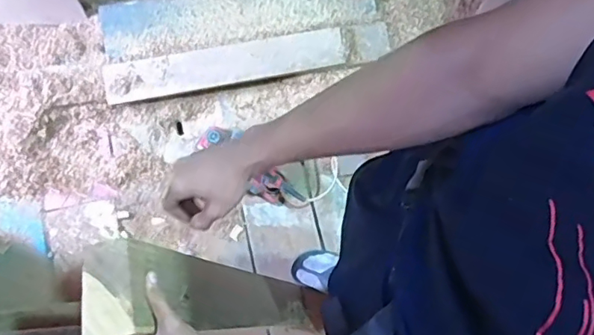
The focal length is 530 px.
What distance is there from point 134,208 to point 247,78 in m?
0.449

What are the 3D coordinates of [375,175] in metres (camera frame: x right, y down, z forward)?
(0.081, 0.008, 0.549)

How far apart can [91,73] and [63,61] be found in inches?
3.34

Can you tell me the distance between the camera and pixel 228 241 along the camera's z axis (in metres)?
1.359

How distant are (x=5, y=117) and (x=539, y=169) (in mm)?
1393

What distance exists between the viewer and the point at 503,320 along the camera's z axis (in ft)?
0.889

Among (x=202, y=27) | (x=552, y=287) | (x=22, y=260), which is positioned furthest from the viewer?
(x=202, y=27)

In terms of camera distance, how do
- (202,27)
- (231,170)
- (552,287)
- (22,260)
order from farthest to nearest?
(202,27) > (22,260) > (231,170) > (552,287)

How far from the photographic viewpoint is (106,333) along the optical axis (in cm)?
52.1

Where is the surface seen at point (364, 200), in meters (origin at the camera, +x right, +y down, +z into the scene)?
(0.070, 0.035, 0.552)

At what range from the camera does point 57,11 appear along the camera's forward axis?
139.1 cm

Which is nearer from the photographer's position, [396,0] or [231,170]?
[231,170]

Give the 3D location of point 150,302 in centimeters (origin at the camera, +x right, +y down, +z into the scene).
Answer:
(-15.2, 14.0, 55.0)

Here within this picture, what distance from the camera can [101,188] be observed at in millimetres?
1365

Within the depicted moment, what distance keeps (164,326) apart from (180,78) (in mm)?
950

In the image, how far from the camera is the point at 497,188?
30.1cm

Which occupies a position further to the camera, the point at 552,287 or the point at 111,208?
the point at 111,208

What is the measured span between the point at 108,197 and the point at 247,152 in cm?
93.7

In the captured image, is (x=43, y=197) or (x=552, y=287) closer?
(x=552, y=287)

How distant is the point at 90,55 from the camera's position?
4.552ft

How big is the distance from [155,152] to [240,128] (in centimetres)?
23.4

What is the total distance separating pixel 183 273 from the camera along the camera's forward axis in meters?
0.665

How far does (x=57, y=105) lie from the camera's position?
1.359 m
